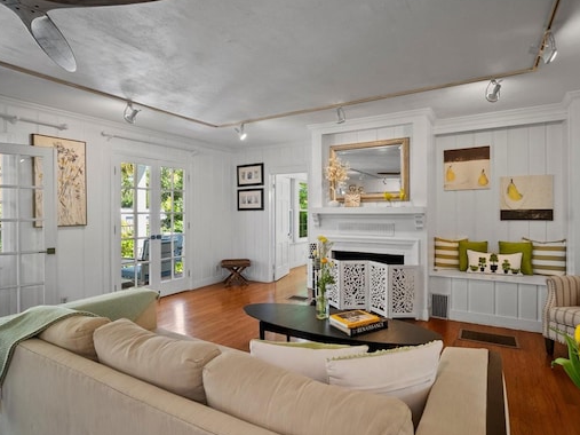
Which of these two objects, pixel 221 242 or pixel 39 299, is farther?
pixel 221 242

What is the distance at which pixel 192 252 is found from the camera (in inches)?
226

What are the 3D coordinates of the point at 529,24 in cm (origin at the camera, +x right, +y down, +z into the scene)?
(150, -121, 204)

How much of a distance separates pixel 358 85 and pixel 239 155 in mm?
3596

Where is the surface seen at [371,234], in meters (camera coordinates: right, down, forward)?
(1.05, 0.21, 4.31)

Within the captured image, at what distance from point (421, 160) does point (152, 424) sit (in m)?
3.71

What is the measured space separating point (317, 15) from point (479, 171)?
3.13 m

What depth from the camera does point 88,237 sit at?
4468 millimetres

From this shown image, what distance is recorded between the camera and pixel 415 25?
2.11 meters

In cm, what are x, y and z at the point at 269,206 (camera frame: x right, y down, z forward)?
(-34, -19, 599)

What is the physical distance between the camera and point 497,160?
4054 mm

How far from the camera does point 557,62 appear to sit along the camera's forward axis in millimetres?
2593

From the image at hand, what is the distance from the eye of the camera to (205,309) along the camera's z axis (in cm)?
451

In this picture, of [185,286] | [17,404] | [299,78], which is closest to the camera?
[17,404]

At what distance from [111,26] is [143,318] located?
6.42 ft

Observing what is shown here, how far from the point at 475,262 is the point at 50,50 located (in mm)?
4207

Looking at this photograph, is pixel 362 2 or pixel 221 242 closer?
pixel 362 2

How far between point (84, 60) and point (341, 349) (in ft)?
9.28

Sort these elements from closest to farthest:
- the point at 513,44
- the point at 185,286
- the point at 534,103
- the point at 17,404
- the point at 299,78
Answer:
the point at 17,404
the point at 513,44
the point at 299,78
the point at 534,103
the point at 185,286

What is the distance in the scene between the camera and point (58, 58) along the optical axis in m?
1.79

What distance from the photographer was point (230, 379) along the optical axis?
3.47 ft

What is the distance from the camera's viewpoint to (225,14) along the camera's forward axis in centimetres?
206

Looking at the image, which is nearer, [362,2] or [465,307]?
[362,2]
